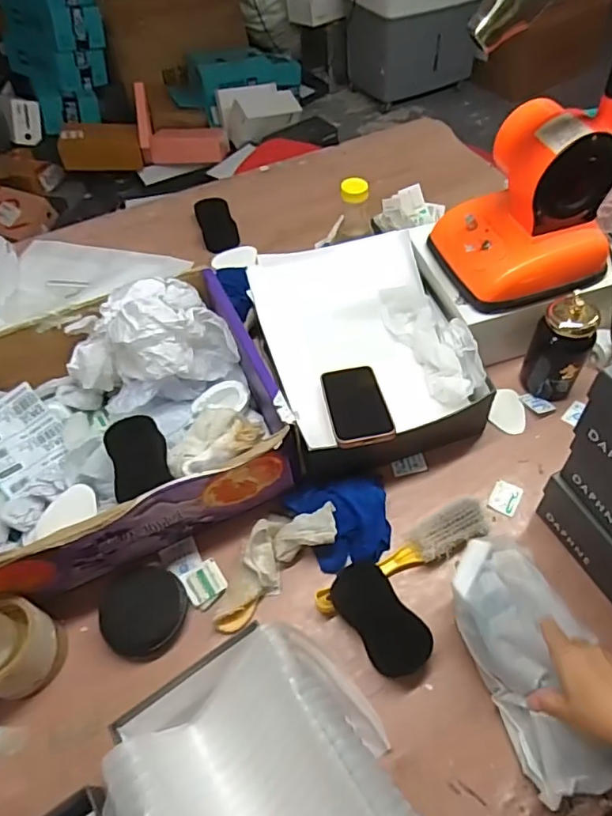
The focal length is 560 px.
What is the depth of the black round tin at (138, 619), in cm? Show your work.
Edges: (145, 565), (145, 662)
Real size across the view ≈ 10.9 cm
Size in the image = 662 − 565 = 97 px
Depth = focal length × real size ÷ size in the image = 560 × 10.9 ÷ 97 = 62.9 cm
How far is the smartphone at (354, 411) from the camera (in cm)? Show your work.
Edges: (347, 368), (368, 443)
Real size across the view ≈ 9.9 cm
Size in the image = √((368 − 347)² + (443 − 368)²) = 78 px
Depth = focal length × real size ÷ size in the image = 560 × 9.9 ÷ 78 = 71.1 cm
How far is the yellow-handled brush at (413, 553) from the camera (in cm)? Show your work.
Edges: (317, 610), (484, 507)
Real size across the view ≈ 23.3 cm
Size in the image = √((484 − 317)² + (610 − 507)²) = 196 px
Depth = focal length × real size ÷ size in the image = 560 × 23.3 ÷ 196 = 66.6 cm
